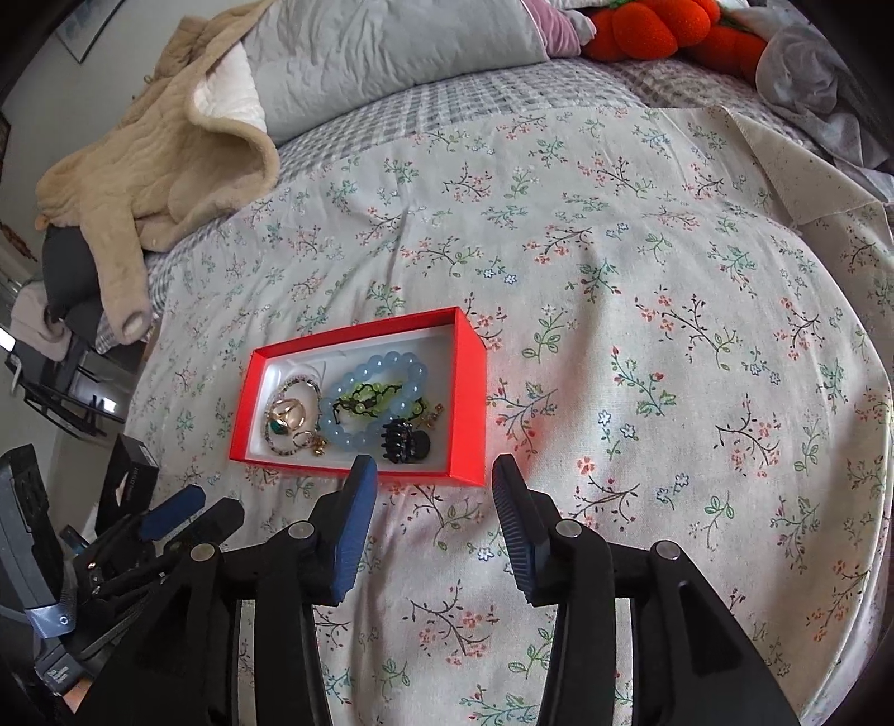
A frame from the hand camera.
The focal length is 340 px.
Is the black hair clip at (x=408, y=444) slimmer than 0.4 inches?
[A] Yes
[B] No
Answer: B
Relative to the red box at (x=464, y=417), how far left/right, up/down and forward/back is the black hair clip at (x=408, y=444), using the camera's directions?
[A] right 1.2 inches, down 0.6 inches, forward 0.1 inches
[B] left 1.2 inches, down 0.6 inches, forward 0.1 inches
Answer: B
